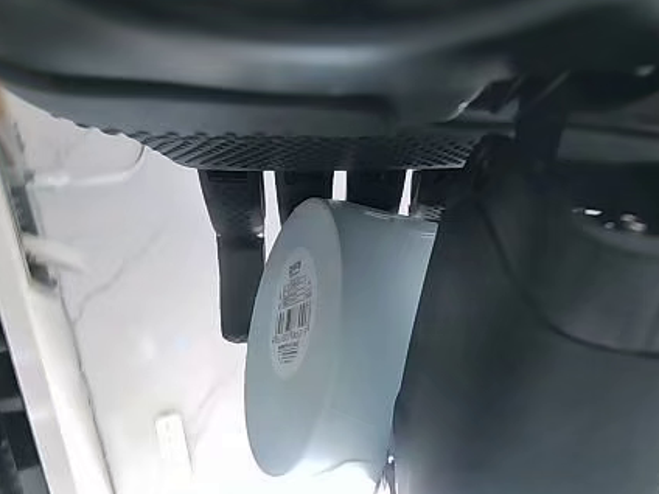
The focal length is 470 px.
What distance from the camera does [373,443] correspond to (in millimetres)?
85

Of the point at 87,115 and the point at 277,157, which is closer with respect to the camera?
the point at 87,115

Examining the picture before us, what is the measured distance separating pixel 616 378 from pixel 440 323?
23 mm

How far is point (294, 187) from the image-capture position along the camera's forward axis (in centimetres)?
14.0

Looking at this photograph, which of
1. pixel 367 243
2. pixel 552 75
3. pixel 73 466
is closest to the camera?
pixel 552 75

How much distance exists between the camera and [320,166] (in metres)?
0.12

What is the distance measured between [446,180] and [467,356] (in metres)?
0.07

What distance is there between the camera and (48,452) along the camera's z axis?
741mm

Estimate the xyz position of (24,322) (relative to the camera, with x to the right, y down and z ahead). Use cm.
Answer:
(-47.7, 11.8, 75.2)

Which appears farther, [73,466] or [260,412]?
[73,466]

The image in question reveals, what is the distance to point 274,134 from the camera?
69mm

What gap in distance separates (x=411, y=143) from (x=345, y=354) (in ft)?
0.14

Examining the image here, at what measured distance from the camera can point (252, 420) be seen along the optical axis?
119mm

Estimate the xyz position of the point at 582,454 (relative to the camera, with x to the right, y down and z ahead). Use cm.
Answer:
(3.3, 2.7, 6.0)

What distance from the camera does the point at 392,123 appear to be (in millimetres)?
63

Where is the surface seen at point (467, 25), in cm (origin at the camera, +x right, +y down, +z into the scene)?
(1.4, -2.3, 4.8)

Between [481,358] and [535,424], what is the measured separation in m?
0.01

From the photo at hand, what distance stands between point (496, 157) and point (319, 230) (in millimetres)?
51

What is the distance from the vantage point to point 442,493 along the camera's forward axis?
70 mm

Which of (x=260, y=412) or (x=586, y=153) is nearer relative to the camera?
(x=586, y=153)

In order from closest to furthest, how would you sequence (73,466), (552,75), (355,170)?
1. (552,75)
2. (355,170)
3. (73,466)

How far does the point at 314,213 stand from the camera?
0.358 feet

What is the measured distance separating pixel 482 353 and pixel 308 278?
52 mm
